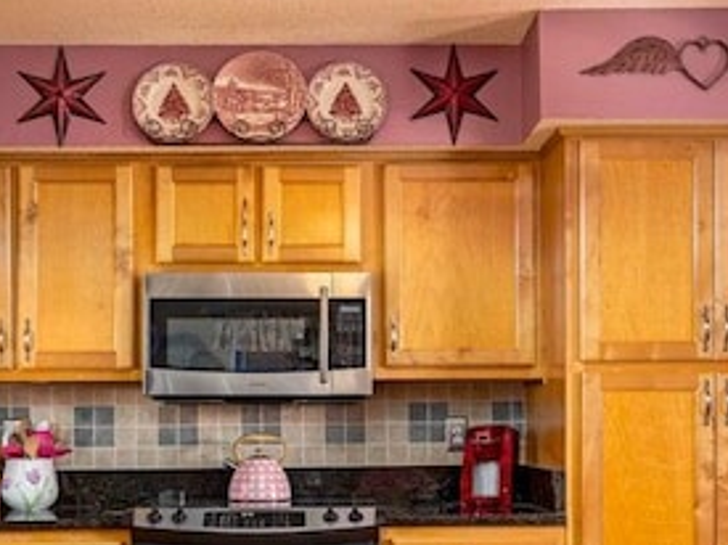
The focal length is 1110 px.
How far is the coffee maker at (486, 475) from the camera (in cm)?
385.7
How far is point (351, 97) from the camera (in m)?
3.684
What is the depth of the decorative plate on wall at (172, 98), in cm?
368.6
